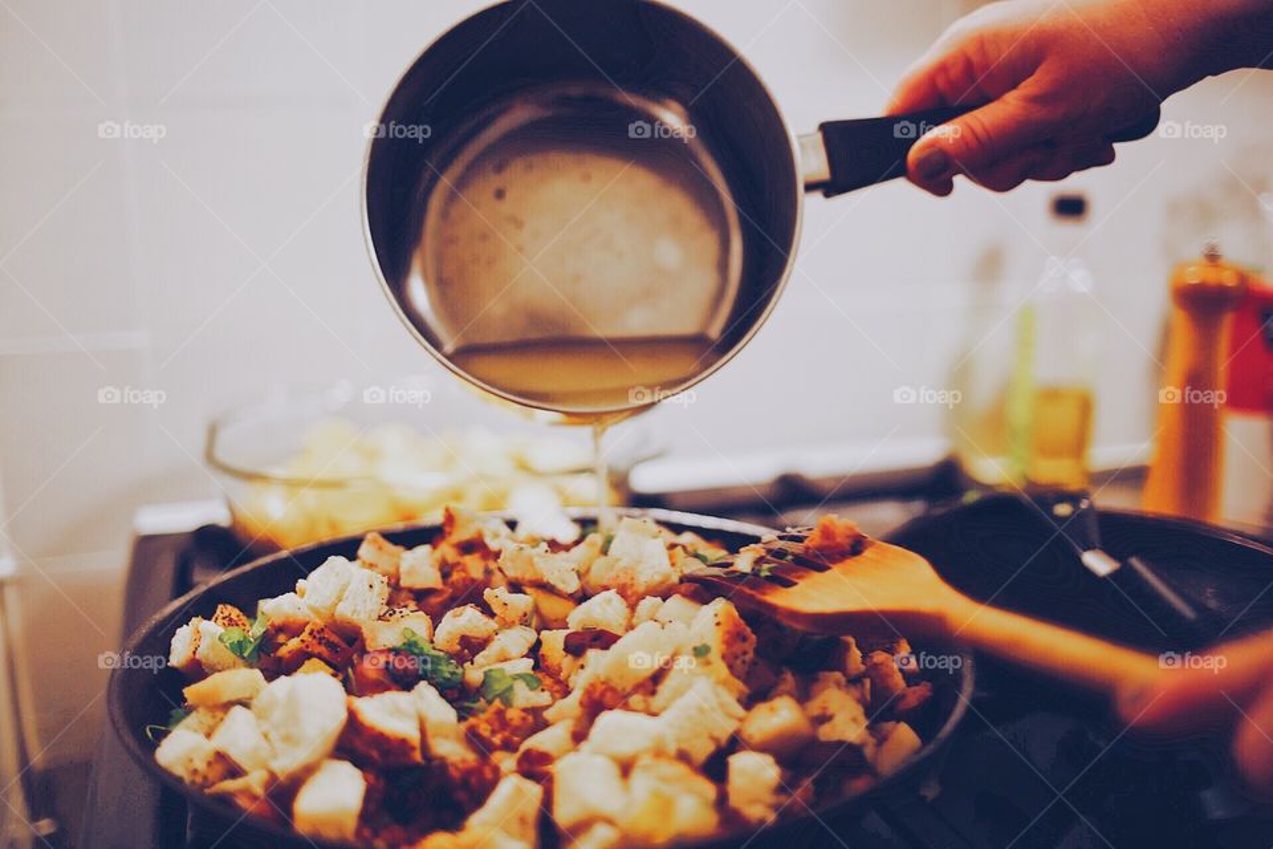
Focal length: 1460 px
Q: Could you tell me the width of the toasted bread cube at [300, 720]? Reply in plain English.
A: The toasted bread cube at [300, 720] has a width of 1.4 inches.
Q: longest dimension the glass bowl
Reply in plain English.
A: The estimate for the length of the glass bowl is 9.8 inches.
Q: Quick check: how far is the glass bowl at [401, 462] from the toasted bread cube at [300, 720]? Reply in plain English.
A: Straight-line distance, the glass bowl at [401, 462] to the toasted bread cube at [300, 720]: 10.9 inches.
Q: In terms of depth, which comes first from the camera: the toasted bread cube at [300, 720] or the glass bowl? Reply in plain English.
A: The toasted bread cube at [300, 720] and the glass bowl differ in depth, and the closer of them is the toasted bread cube.
